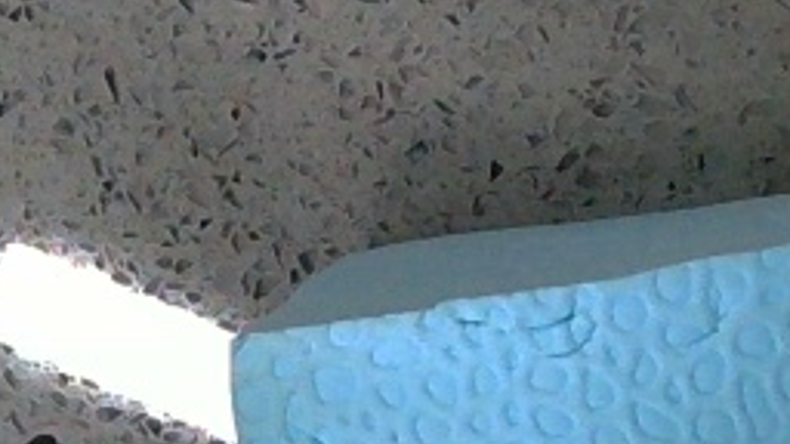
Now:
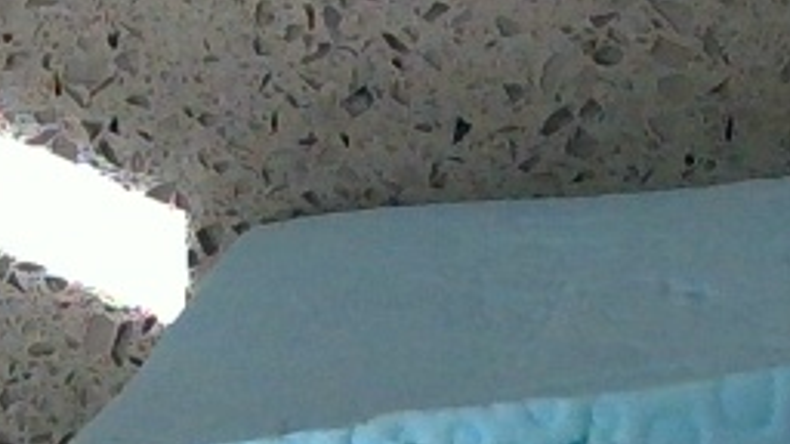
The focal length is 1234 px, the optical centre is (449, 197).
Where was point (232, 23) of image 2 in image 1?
[323, 97]
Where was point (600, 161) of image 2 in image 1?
[602, 190]
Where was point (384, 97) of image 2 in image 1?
[436, 147]
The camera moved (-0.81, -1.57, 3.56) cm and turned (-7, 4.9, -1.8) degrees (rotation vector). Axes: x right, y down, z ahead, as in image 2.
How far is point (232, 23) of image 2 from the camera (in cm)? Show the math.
In image 1: (323, 97)
Lens distortion: small
Corrected for the turn = (323, 97) rotated by (7, -4.9, 1.8) degrees = (218, -65)
Parallax in y = -65 - 23 = -88 px
Pixels from centre = -65 - 197 = -262 px
Depth = (focal length × move down - pixels from centre × move ahead) / parallax = (1234 × (-1.57) - (-262) × 3.56) / (-88) = (-1937.38 - (-932.72)) / (-88) = -1004.66 / (-88) = 11.4 cm
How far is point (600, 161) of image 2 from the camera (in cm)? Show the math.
In image 1: (602, 190)
Lens distortion: small
Corrected for the turn = (602, 190) rotated by (7, -4.9, 1.8) degrees = (499, 42)
Parallax in y = 42 - 161 = -119 px
Pixels from centre = 42 - 197 = -155 px
Depth = (focal length × move down - pixels from centre × move ahead) / parallax = (1234 × (-1.57) - (-155) × 3.56) / (-119) = (-1937.38 - (-551.8)) / (-119) = -1385.58 / (-119) = 11.6 cm
